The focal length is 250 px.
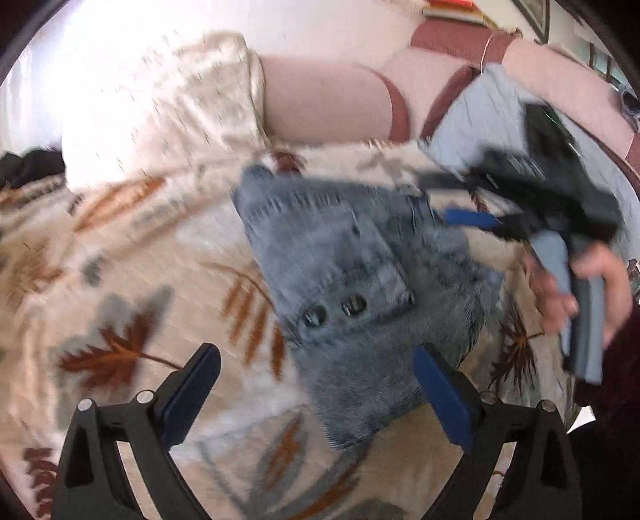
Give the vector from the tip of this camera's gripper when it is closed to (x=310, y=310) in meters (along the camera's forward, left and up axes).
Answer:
(0.010, 0.003, 0.014)

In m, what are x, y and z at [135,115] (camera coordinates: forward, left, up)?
(0.233, 0.271, 0.240)

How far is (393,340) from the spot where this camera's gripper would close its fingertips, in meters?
0.045

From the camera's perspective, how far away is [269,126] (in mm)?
422

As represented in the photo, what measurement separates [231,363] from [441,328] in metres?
0.140

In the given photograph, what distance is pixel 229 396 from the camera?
5.40 inches

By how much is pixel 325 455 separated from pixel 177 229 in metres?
0.251

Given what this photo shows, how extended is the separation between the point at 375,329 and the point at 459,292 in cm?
7.4

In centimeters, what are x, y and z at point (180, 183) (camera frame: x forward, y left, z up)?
(29.9, 19.6, 13.2)

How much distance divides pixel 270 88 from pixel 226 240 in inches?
14.46

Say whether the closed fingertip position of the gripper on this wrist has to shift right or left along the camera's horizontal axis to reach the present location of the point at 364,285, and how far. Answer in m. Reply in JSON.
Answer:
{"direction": "right", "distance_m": 0.029}

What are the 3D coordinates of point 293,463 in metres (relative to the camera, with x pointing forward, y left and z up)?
(0.114, 0.013, -0.112)

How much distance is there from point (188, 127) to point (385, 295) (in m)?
0.365

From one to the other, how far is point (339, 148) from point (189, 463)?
54.9 centimetres

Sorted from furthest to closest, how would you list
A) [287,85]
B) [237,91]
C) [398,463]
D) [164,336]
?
[287,85] → [237,91] → [164,336] → [398,463]

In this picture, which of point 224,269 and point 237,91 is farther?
point 237,91

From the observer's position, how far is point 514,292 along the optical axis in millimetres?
239

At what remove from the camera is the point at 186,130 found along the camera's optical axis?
0.290 m

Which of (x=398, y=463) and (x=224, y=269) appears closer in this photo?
(x=398, y=463)

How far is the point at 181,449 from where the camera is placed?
0.105 meters

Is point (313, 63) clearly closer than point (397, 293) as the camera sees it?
No

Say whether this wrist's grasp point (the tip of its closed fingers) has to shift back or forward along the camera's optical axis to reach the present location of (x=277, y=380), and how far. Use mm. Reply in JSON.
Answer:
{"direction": "forward", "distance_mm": 21}

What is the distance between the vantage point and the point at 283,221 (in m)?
0.174

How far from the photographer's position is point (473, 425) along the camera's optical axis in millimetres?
54

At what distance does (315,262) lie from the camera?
15.1cm

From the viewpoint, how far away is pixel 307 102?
42.5 cm

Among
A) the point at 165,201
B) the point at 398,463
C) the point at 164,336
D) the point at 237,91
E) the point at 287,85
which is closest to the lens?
the point at 398,463
